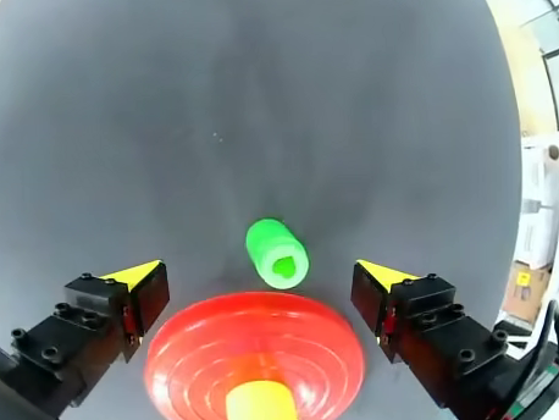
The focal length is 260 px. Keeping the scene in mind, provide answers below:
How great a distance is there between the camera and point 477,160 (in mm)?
189

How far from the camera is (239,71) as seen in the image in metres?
0.15

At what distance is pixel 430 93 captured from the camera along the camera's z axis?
0.570 feet

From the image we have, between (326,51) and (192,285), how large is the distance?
186mm

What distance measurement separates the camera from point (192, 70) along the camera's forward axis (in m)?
0.14

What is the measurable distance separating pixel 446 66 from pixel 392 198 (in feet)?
0.46

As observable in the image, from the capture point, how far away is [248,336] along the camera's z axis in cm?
14.7

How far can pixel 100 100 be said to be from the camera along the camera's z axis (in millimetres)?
135

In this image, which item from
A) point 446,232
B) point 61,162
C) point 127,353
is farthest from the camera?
point 446,232

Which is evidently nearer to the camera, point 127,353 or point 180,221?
point 127,353

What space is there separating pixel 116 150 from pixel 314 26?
0.546 ft

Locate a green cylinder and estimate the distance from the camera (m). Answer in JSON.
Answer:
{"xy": [276, 253], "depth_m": 0.112}

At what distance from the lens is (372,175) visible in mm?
171

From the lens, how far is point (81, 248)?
0.14m

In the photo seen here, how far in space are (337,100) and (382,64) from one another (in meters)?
0.06

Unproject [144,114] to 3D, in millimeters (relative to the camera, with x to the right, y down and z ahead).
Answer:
(-88, -60, 143)

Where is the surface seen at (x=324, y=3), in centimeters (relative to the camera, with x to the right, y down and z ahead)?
(3.8, -16.0, 15.2)
